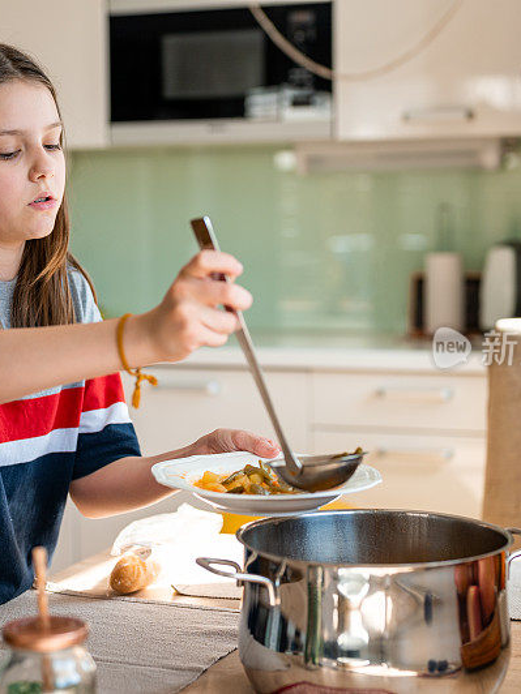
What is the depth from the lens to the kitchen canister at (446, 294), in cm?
309.2
